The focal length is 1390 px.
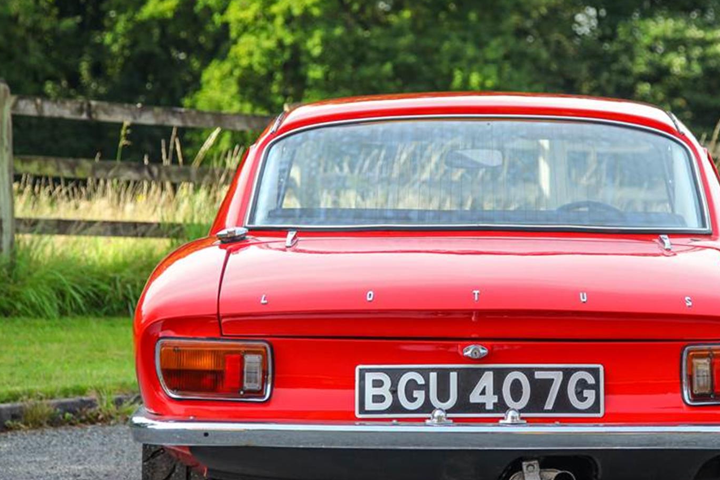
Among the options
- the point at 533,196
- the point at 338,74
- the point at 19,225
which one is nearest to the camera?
the point at 533,196

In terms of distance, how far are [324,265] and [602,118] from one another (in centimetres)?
129

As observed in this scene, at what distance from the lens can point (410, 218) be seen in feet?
14.0

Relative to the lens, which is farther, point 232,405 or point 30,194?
point 30,194

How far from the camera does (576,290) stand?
11.8ft

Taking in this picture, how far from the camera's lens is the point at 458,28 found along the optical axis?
105ft

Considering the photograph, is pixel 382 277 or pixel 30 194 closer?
pixel 382 277

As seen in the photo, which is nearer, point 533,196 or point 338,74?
point 533,196

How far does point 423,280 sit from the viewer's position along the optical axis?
12.0 ft

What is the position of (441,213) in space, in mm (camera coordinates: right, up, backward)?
(252, 83, -4268)

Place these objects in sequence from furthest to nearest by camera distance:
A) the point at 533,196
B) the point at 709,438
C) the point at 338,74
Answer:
the point at 338,74 > the point at 533,196 > the point at 709,438

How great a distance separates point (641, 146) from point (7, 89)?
7343 mm

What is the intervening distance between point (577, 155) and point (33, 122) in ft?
109

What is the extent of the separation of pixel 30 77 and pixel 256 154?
107 feet

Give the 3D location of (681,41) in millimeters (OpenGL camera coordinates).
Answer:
(7901, 4897, -33868)

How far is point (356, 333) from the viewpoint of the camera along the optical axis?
3.60 metres

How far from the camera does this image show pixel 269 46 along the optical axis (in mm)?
30592

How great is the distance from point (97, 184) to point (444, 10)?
21.2 m

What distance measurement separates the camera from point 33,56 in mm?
35409

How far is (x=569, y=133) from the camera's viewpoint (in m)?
4.51

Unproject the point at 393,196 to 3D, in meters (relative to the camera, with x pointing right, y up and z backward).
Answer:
(0.11, 0.13, -4.31)

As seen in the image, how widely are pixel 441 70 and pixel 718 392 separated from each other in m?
27.6

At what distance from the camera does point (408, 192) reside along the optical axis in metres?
4.30
